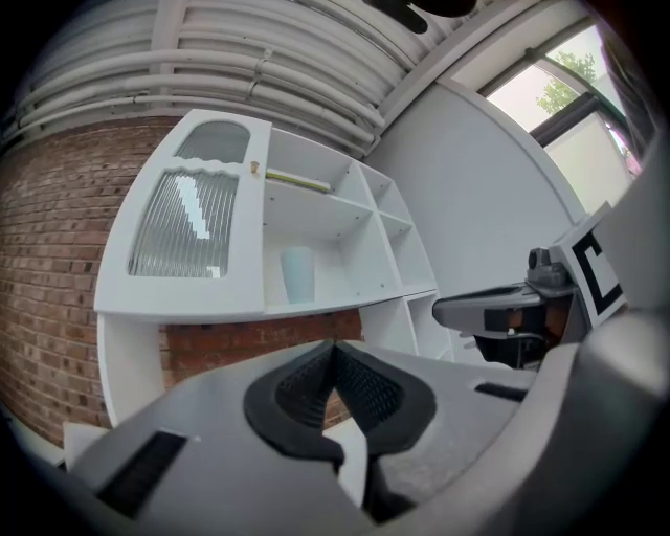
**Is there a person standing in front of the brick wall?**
No, nobody is there.

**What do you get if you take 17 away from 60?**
Taking 17 away from 60 leaves 43.

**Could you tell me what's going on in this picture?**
A robot gripper is in front of a white cabinet with open shelves and a ribbed glass door, set against a brick wall near a window.

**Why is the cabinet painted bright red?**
It isn't red; the cabinet is white.

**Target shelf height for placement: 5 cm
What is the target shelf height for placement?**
5 cm

**How far does the camera sit from the cup located at (297, 275)?**
12.8 in

